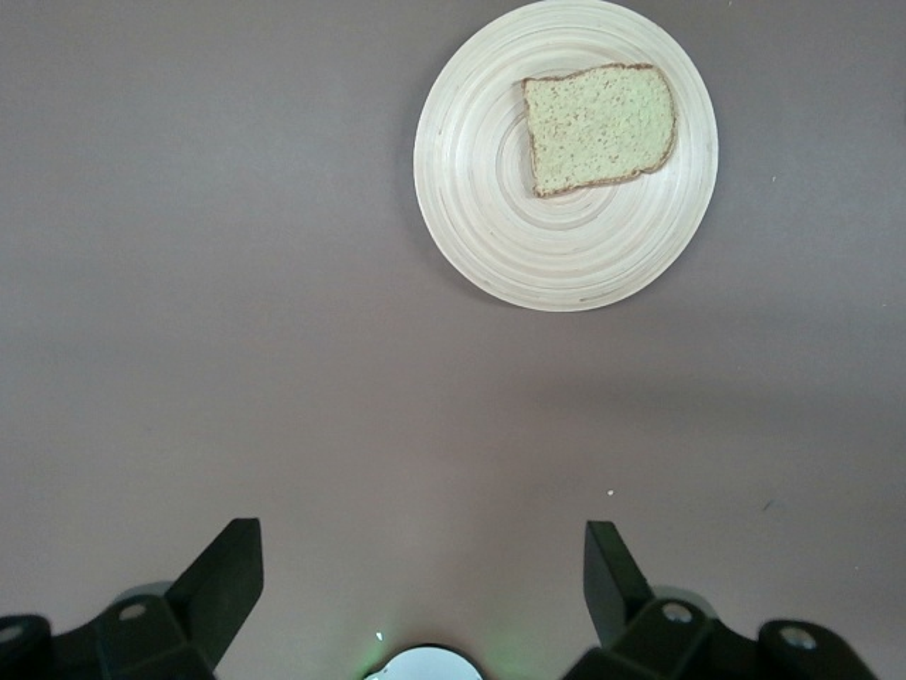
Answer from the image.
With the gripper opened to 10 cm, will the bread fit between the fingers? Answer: no
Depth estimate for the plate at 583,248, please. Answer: 59.3 cm
